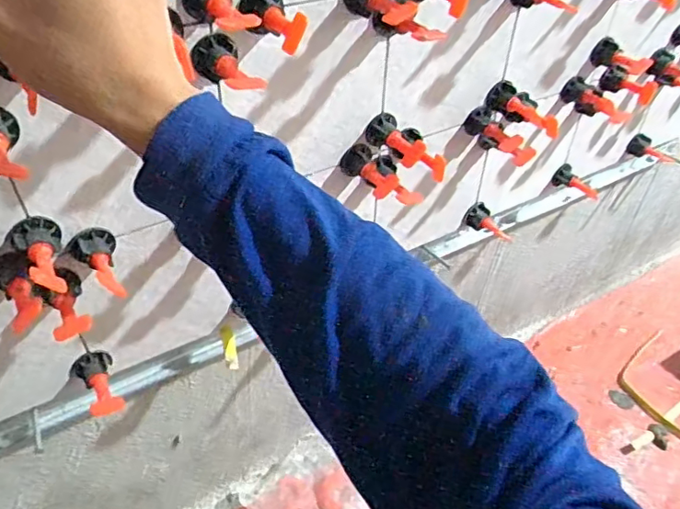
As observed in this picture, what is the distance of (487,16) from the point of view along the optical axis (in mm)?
515

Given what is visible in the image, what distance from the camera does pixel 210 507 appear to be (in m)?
0.804

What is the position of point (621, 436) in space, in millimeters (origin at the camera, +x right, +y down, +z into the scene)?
(461, 299, 921)

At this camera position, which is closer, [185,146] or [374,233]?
[185,146]

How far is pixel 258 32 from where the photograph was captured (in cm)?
40.3

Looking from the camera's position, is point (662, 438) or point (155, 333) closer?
point (155, 333)

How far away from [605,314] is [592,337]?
72mm

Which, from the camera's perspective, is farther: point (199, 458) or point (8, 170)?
point (199, 458)

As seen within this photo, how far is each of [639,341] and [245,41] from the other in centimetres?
97.8

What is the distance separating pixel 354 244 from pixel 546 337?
91.1 cm

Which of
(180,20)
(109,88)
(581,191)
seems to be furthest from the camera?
(581,191)

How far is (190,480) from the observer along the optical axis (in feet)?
2.459

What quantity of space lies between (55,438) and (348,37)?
0.480 m

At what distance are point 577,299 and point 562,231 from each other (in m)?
0.259

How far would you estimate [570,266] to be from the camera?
1.010 m

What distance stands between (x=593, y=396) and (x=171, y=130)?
0.941m

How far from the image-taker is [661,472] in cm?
87.0

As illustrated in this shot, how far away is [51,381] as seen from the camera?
493 mm

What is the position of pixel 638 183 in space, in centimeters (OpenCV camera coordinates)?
(49.8, -11.9, 94.0)

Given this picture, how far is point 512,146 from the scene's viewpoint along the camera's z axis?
1.844 ft

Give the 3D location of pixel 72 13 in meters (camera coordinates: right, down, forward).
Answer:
(-0.106, -0.096, 0.222)

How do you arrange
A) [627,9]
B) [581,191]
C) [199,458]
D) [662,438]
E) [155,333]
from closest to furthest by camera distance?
[155,333]
[627,9]
[199,458]
[581,191]
[662,438]

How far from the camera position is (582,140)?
2.421 ft
